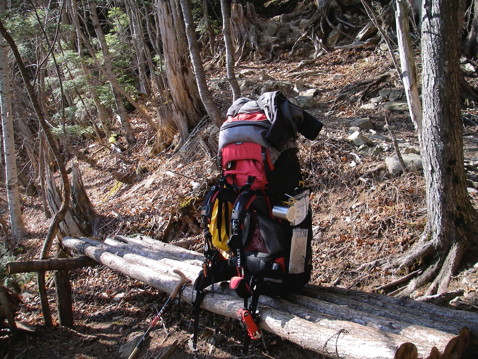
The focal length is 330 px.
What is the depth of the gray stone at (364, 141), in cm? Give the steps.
Endpoints: (356, 137), (371, 145)
Actual size ≈ 32.5 cm
Apparent size = √((371 - 356)² + (145 - 137)²) = 17 px
Depth = focal length × actual size / apparent size = 330 × 32.5 / 17 = 630.9 cm
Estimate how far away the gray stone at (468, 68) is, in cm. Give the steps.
Endpoints: (460, 64), (476, 71)
Actual size ≈ 43.5 cm
Apparent size = √((476 - 460)² + (71 - 64)²) = 17 px
Depth = focal length × actual size / apparent size = 330 × 43.5 / 17 = 844.4 cm
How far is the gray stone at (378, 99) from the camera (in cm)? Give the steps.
Endpoints: (371, 101), (384, 98)
Actual size ≈ 34.9 cm
Apparent size = √((384 - 371)² + (101 - 98)²) = 13 px
Depth = focal length × actual size / apparent size = 330 × 34.9 / 13 = 885.9 cm
